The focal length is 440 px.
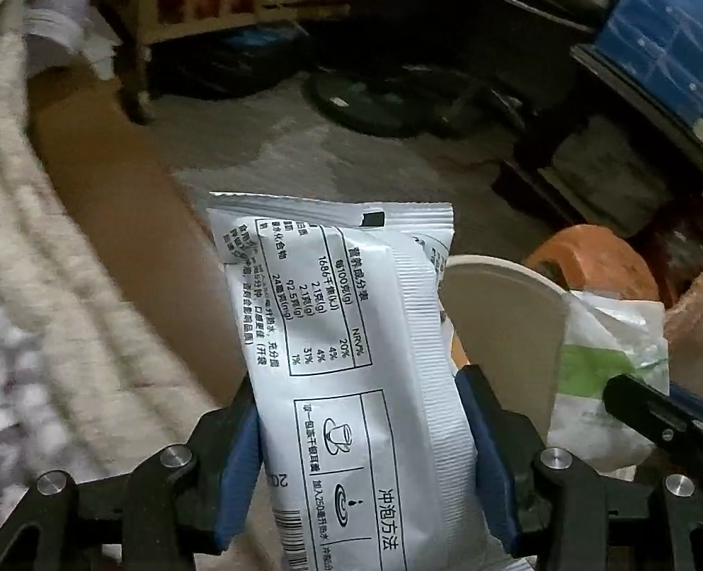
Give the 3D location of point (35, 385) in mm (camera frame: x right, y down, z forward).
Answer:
(-122, 39, 133)

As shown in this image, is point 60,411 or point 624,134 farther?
point 624,134

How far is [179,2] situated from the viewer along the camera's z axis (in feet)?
2.467

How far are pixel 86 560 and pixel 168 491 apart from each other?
0.077ft

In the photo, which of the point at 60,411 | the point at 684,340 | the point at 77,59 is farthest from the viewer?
the point at 684,340

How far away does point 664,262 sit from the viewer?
775mm

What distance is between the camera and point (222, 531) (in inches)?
2.63

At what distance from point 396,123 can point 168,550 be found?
111.8cm

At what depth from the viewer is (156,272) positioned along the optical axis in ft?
0.690

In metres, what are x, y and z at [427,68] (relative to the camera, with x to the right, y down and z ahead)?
(0.231, -0.660, 1.203)

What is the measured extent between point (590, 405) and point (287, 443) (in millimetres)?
138

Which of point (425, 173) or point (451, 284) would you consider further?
point (425, 173)

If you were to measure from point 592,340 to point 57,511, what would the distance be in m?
0.193

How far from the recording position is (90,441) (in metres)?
0.132

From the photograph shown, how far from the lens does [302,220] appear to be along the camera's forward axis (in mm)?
108

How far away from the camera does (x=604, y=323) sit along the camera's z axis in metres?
0.168

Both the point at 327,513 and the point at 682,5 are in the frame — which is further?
the point at 682,5

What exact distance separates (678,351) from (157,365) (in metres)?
0.505

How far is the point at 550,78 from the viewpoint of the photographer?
108.8cm

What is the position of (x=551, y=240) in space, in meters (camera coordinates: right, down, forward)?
(0.386, -0.085, 0.781)

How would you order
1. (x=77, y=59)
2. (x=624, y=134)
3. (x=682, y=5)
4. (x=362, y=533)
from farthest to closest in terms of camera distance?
(x=624, y=134)
(x=682, y=5)
(x=77, y=59)
(x=362, y=533)

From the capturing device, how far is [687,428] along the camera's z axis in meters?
0.119

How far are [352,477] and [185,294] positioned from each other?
0.148 metres
